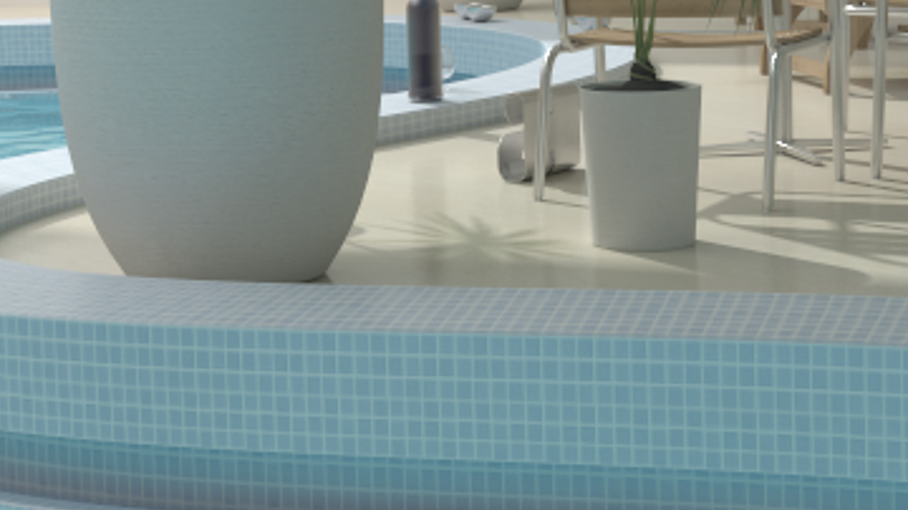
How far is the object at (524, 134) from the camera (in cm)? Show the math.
Endpoints: (526, 91), (526, 182)
Actual size ≈ 22.7 cm
Size in pixels = 182 - 91 = 91 px
Focal length ≈ 2240 px
Distance = focal length · actual size / size in pixels = 2240 · 22.7 / 91 = 558.8 cm
